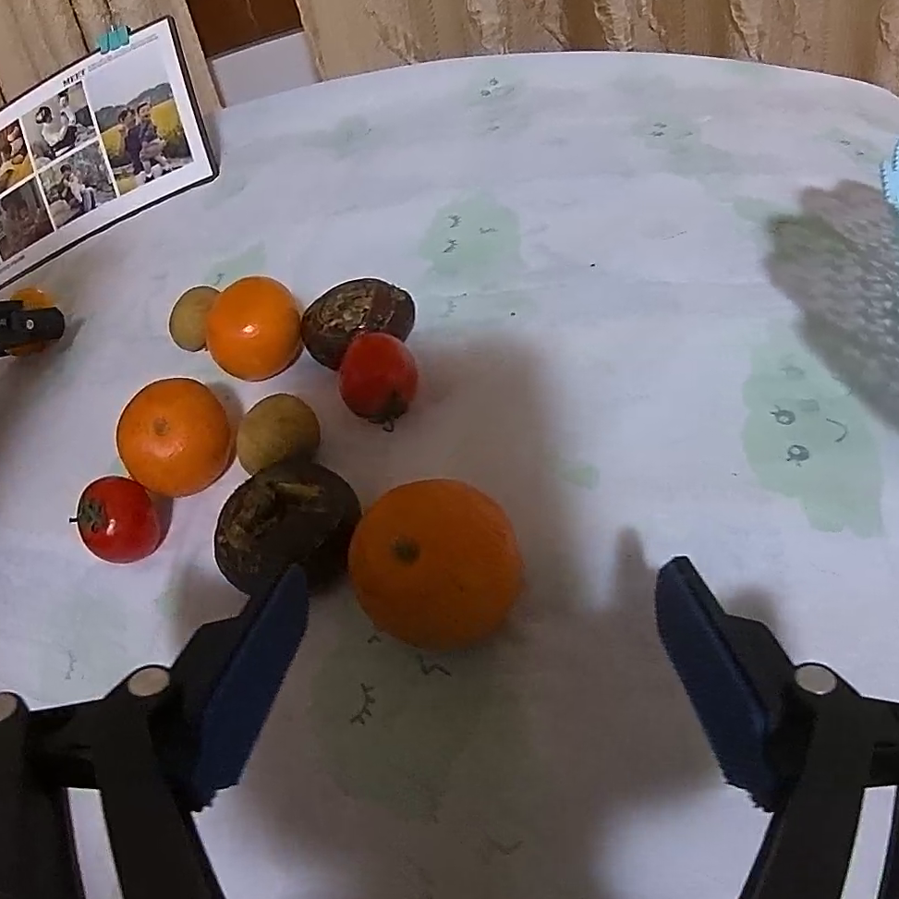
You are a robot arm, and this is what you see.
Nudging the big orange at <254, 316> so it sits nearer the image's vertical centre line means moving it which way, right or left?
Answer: right
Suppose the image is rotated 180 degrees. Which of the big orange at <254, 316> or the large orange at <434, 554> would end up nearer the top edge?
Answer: the large orange
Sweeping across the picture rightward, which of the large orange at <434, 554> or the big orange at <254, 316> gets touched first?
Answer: the big orange
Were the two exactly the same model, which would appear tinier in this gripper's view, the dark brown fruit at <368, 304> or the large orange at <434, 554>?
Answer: the dark brown fruit
